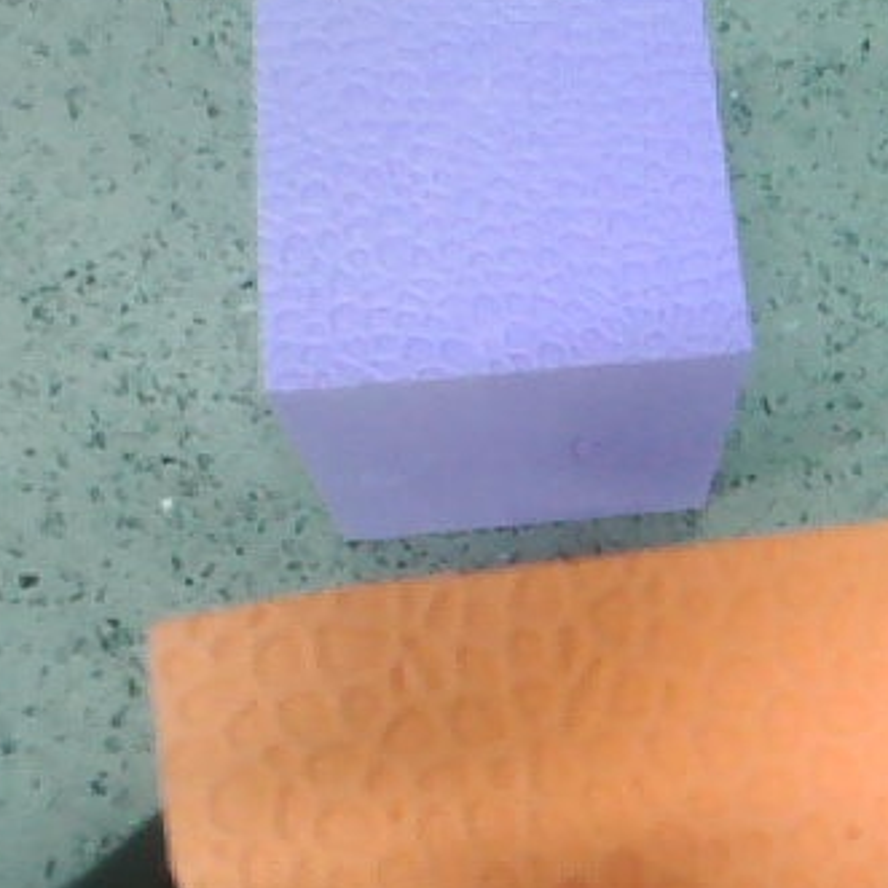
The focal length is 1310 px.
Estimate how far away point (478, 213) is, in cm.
16.7
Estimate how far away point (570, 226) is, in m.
0.167
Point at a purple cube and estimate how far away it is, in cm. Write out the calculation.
Pixel: (508, 315)
Endpoints: (260, 264), (734, 233)
Span in the image = √((734 − 260)² + (264 − 233)²) = 475 px
Actual span ≈ 5.9 cm
Depth = focal length × actual span / span in the image = 1310 × 5.9 / 475 = 16.3 cm
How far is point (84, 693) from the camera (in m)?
0.208
